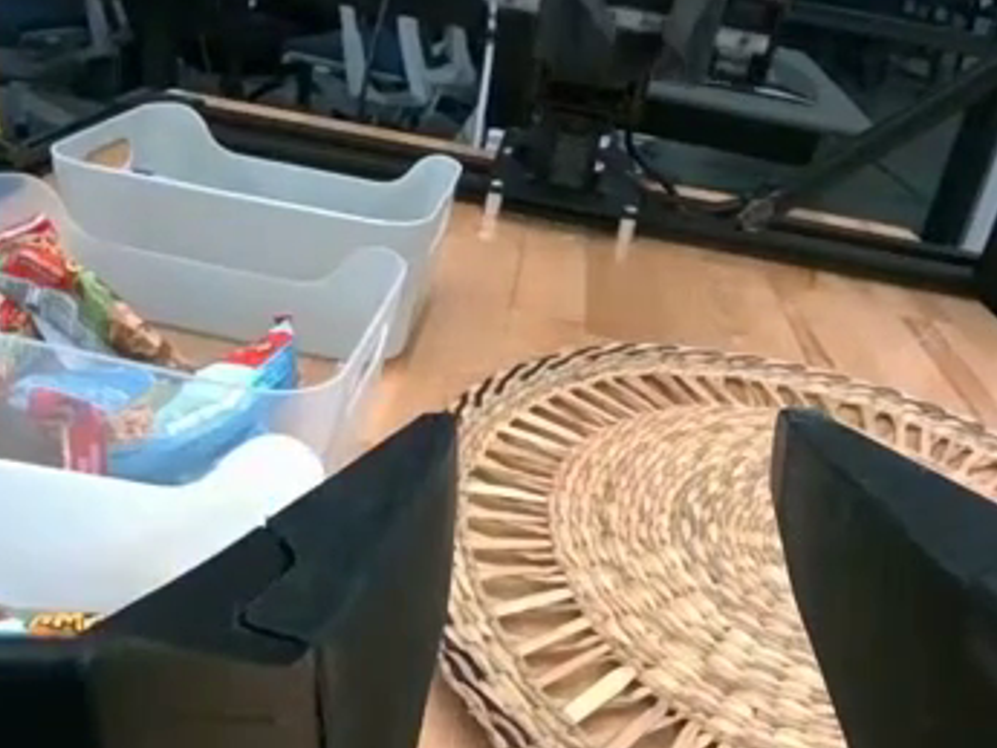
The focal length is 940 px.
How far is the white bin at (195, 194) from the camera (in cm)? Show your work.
Real size ≈ 20.0 cm
Edges: (54, 153), (432, 261)
Size in the image = √((432 - 54)² + (261 - 153)²) = 393 px
Distance = focal length × real size / size in the image = 940 × 20.0 / 393 = 47.8 cm
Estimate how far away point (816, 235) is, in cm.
78.4
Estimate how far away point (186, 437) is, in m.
0.337
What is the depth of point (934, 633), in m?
0.069
